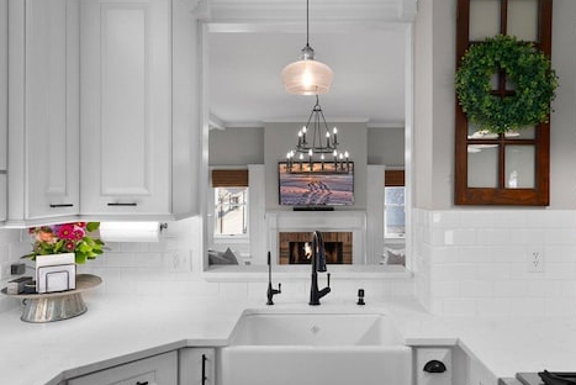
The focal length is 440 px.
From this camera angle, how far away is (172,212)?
1990 mm

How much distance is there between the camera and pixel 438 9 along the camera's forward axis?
6.44 feet

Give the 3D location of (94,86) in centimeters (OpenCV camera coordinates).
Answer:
(-83, -46, 195)

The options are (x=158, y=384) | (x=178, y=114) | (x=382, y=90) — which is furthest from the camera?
(x=382, y=90)

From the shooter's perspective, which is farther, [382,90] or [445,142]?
[382,90]

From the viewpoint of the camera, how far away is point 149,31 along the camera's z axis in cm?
194

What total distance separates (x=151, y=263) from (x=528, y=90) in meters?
2.01

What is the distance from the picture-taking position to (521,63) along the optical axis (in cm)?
182

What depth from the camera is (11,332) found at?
6.03ft

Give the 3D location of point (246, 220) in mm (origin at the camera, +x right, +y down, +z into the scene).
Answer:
(-705, 469, 7606)

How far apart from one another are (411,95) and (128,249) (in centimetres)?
172

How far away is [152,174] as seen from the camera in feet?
6.42

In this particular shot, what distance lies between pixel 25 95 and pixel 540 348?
206 cm

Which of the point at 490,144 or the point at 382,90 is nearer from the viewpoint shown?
the point at 490,144

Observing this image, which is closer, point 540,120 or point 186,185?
point 540,120

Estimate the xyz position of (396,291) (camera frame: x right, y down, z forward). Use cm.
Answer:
(58, 53, 232)

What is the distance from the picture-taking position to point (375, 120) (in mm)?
6927

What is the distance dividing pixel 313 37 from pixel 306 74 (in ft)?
4.30

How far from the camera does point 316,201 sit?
22.6 ft

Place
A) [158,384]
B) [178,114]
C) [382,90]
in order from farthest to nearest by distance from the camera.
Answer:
[382,90], [178,114], [158,384]

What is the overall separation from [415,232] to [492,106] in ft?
2.51

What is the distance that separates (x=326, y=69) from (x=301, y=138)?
329 cm

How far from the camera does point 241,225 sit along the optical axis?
7677 mm
